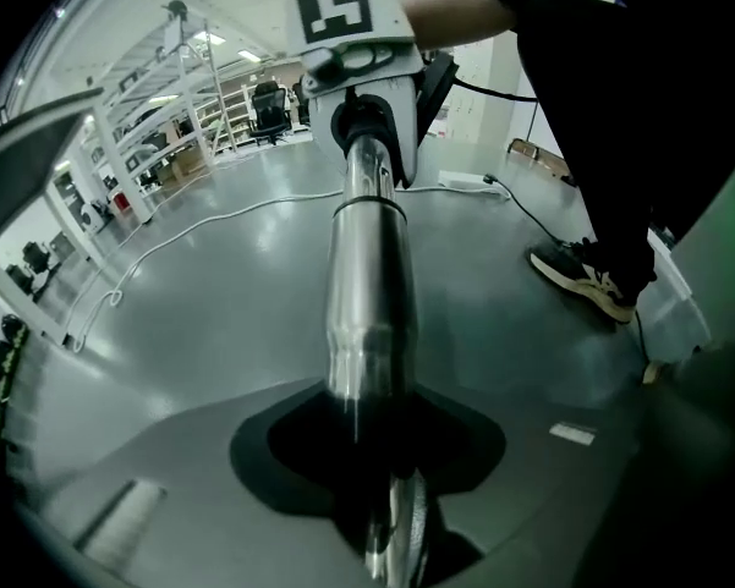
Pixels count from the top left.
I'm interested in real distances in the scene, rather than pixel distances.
Euclidean point [208, 314]–point [248, 394]: 17 cm
depth of point [412, 252]: 34 cm
point [273, 193] camera range: 54 cm
depth to point [248, 394]: 19 cm
